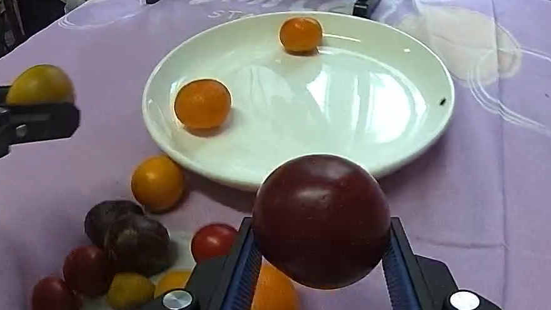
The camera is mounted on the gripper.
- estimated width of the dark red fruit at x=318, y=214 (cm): 4
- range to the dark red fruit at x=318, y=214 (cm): 10
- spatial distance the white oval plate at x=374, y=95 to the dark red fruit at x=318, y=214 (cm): 25
